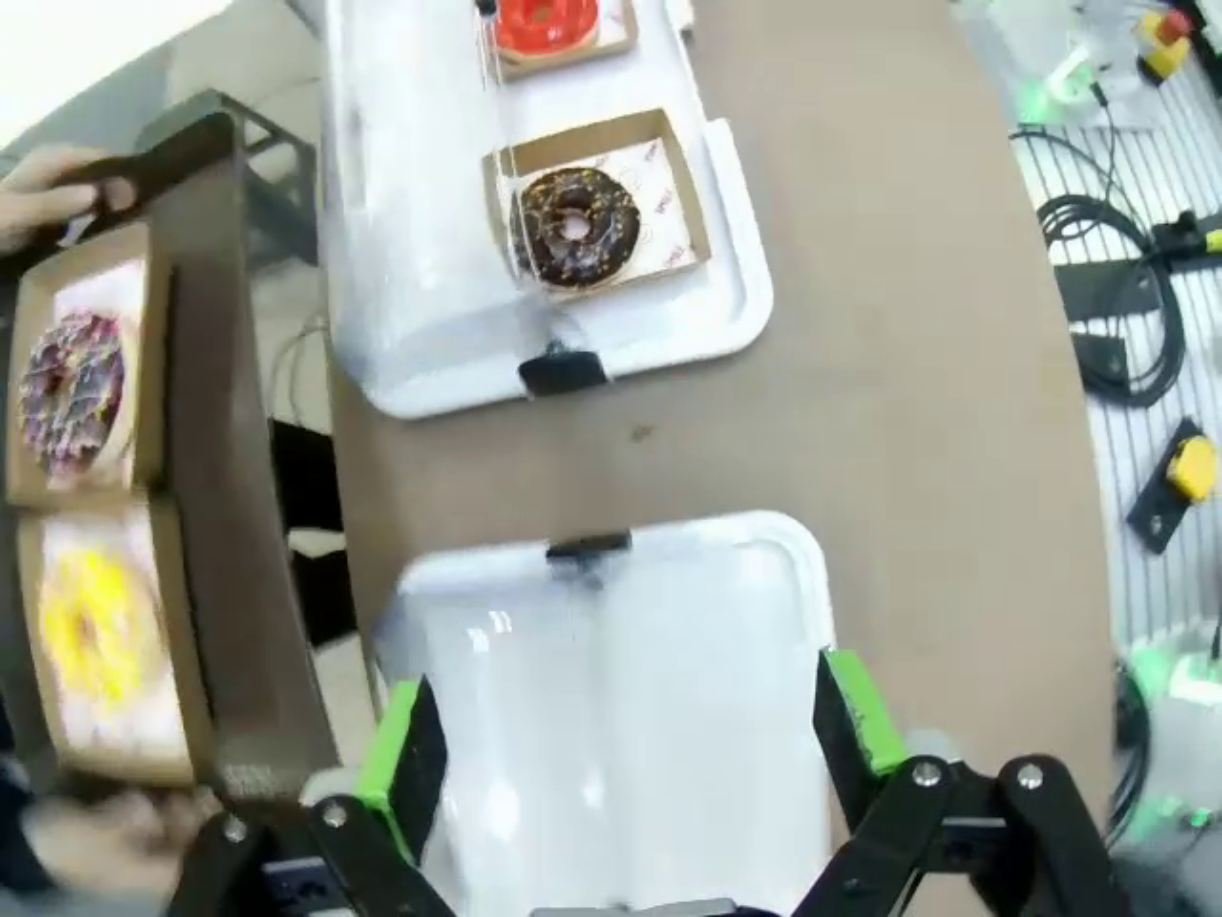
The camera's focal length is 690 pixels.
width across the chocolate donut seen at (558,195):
9.0 cm.
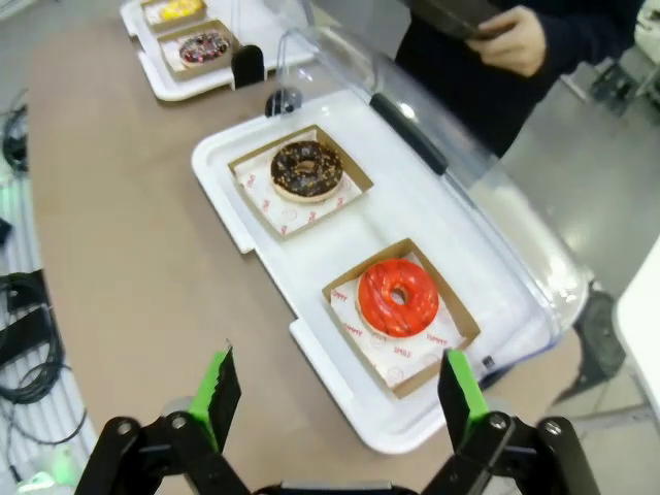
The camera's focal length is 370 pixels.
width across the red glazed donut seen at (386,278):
9.2 cm.
